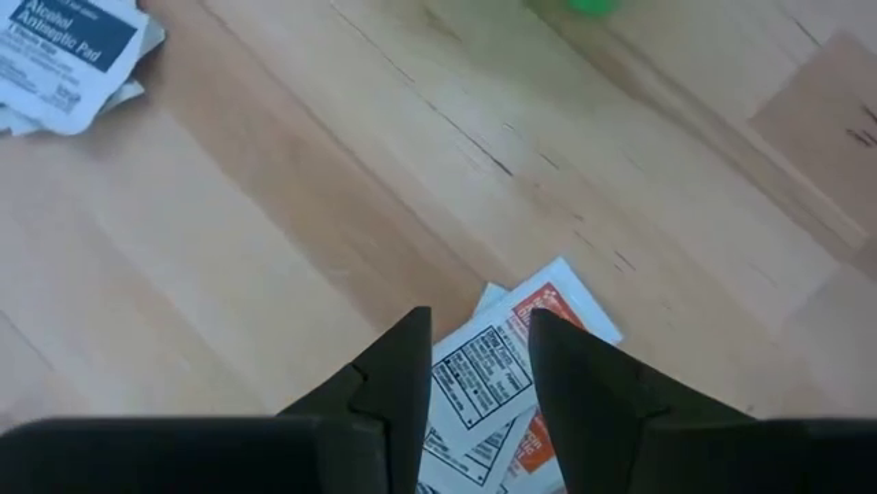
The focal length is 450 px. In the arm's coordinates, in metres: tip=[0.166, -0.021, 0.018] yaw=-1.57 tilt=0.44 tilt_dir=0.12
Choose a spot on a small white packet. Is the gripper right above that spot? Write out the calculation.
Small white packet: pixel (483, 375)
Spot straight below the gripper: (478, 312)
Error right in the image ~ 0.001 m
Error up in the image ~ -0.020 m
Image right, in the arm's axes = (cos(yaw), sin(yaw)) = (cos(-1.57), sin(-1.57)) = (0.001, -1.000)
Image up, in the arm's axes = (-sin(yaw), cos(yaw)) = (1.000, 0.001)
Move = error right * image right + error up * image up = 0.001 * (0.001, -1.000) + (-0.020) * (1.000, 0.001) = (-0.020, -0.001) m
Goal = tip + move = (0.166, -0.021) + (-0.020, -0.001) = (0.146, -0.022) m
Distance to move = sqrt((-0.020)**2 + (-0.001)**2) = 0.02002 m
Lined up (within 0.02 m)? 0.02002 >= 0.02, so no
